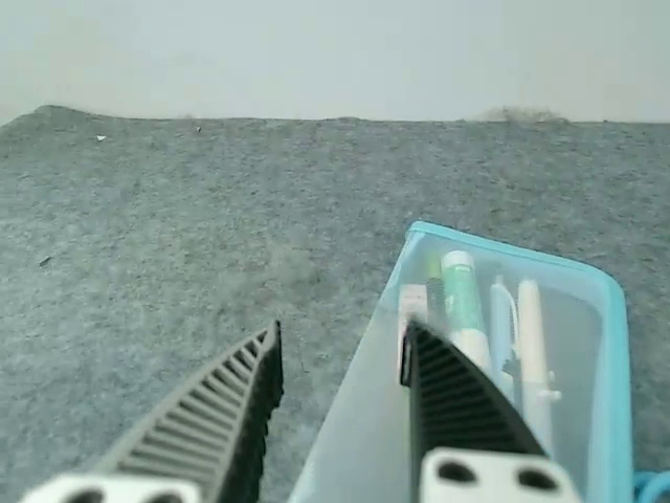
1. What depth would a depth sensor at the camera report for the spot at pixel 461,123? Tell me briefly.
42 cm, roughly.
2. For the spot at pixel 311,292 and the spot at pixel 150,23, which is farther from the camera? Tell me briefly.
The spot at pixel 150,23 is further away.
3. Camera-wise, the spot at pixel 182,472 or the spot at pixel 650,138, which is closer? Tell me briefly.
The nearer one is the spot at pixel 182,472.
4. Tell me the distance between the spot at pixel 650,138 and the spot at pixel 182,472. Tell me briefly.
It comes to 43 cm.
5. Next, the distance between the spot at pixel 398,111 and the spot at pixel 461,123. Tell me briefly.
About 6 cm.
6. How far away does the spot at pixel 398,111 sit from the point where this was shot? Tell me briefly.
I'd estimate 43 cm.
